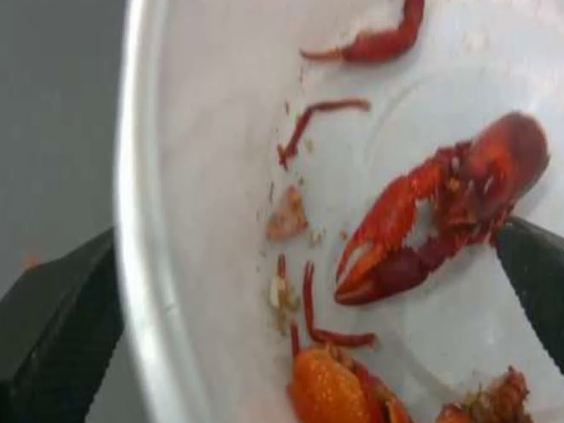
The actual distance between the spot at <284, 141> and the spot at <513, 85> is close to 4.0 in.
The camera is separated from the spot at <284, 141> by 6.9 in.
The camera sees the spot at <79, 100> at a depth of 7.1 in.
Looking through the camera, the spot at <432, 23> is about 7.4 in away.
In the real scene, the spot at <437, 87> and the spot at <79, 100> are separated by 6.1 in, point to point.
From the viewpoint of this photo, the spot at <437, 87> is 7.2 in away.
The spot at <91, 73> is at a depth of 7.2 in.
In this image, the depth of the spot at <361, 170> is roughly 6.8 in.
